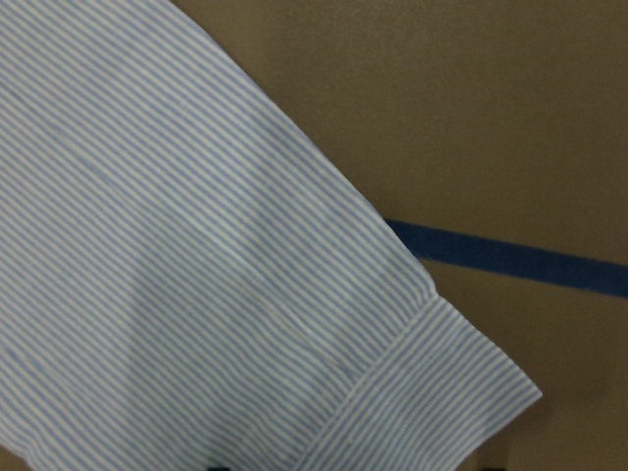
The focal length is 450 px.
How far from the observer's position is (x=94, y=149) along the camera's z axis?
0.137 meters

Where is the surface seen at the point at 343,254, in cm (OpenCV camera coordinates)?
(0.9, 0.6, 13.7)

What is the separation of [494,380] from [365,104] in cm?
9.2

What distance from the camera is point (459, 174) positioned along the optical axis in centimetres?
13.5

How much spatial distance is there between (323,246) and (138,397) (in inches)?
2.94

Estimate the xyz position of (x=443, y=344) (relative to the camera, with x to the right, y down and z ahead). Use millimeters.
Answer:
(39, 34, 138)

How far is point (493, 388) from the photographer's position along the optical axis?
138 millimetres

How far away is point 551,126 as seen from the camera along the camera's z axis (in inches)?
5.26

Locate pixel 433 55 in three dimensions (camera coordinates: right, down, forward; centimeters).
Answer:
(3.5, -5.3, 13.4)

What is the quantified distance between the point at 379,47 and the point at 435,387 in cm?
10.3

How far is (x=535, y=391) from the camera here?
138 millimetres

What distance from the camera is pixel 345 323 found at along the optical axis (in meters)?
0.138

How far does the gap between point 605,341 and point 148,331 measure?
14.0 centimetres

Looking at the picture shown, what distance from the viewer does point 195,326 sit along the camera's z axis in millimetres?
140

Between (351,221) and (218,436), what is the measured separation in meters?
0.079

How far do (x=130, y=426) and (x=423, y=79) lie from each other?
0.139 meters

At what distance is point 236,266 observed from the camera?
138 mm

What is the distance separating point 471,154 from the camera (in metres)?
0.135
